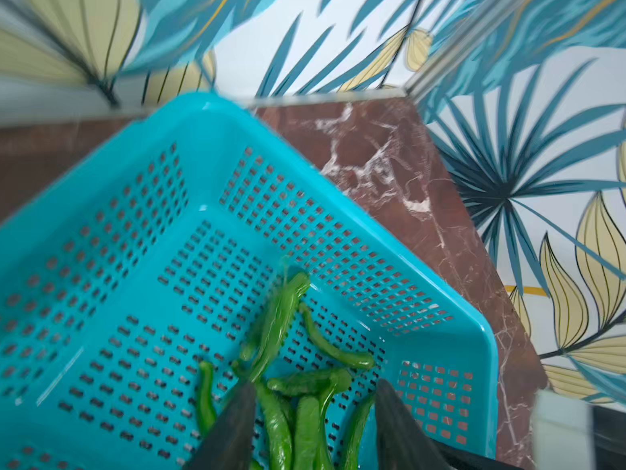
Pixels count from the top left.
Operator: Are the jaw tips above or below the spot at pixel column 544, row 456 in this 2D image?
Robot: Above.
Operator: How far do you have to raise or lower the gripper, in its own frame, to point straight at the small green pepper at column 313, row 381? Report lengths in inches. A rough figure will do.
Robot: 6 inches down.
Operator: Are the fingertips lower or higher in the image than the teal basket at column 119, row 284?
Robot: Lower.
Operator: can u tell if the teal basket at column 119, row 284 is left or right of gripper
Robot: Left.
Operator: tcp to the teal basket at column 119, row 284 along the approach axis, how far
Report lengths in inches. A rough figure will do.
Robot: ~5 inches.
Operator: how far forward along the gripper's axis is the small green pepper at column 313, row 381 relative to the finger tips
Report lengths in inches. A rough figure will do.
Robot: ~4 inches.
